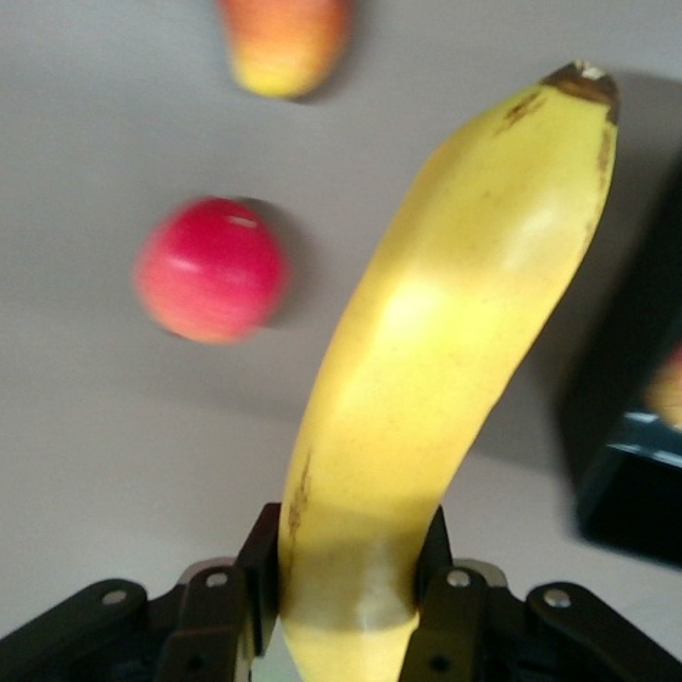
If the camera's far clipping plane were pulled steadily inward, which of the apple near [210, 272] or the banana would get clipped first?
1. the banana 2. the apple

2. the apple

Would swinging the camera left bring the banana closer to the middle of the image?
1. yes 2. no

2. no

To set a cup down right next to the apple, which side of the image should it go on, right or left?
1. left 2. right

1. left

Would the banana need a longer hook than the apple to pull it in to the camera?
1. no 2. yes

1. no

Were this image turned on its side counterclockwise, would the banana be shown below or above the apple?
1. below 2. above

2. above

